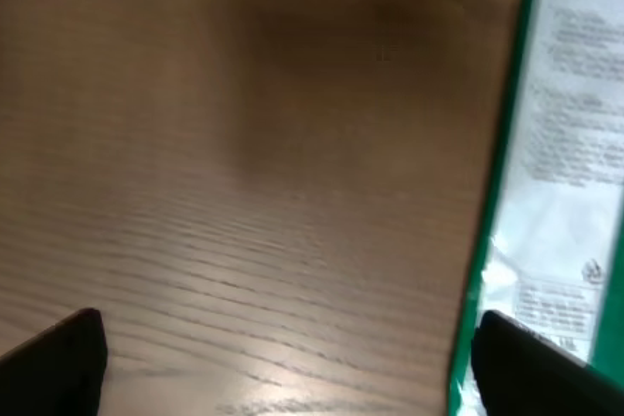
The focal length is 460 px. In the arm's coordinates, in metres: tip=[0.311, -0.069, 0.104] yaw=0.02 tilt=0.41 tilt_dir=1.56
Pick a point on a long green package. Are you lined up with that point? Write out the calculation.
Long green package: pixel (603, 265)
Going straight down, the gripper lands at: (279, 238)
Offset right in the picture ~ 0.137 m
Offset up in the picture ~ -0.008 m
Picture right, in the arm's axes = (cos(yaw), sin(yaw)) = (cos(0.02), sin(0.02)) = (1.000, 0.020)
Picture up, in the arm's axes = (-sin(yaw), cos(yaw)) = (-0.020, 1.000)
Move = offset right * picture right + offset up * picture up = 0.137 * (1.000, 0.020) + (-0.008) * (-0.020, 1.000) = (0.137, -0.005) m
Target = tip + move = (0.311, -0.069) + (0.137, -0.005) = (0.448, -0.074) m
Length of the move = sqrt(0.137**2 + (-0.005)**2) = 0.137 m
Lined up (within 0.02 m)? 0.137 >= 0.02, so no
